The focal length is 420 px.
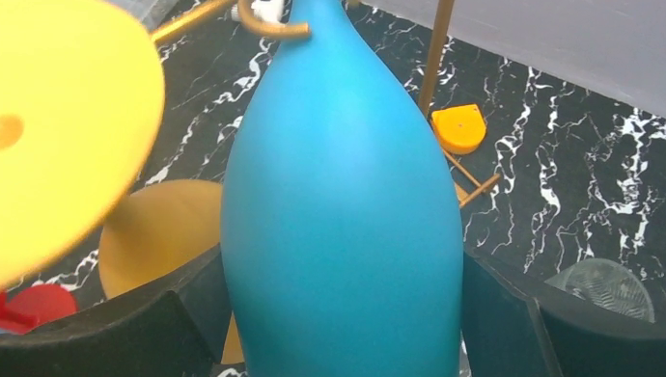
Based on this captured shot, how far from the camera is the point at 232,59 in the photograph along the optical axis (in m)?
0.550

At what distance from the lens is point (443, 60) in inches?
21.49

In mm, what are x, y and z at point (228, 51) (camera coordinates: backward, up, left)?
(-557, 179, 136)

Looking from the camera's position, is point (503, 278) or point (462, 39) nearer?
point (503, 278)

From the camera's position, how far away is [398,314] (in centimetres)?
10.3

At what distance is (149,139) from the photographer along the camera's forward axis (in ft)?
0.279

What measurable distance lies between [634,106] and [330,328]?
57.3 cm

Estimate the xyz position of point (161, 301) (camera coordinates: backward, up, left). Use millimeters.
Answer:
(-92, -25, 37)

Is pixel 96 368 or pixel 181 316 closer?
pixel 96 368

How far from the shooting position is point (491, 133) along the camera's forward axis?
493 millimetres

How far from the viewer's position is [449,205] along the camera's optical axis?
0.110 meters

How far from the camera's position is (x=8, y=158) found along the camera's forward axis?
8.8 centimetres

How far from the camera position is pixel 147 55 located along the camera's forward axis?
96mm

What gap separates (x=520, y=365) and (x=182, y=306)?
0.078m

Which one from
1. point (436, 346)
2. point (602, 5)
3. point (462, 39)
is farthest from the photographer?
point (462, 39)

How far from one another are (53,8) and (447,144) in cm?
41.7

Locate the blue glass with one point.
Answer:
[342,224]

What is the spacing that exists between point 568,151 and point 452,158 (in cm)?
14.3
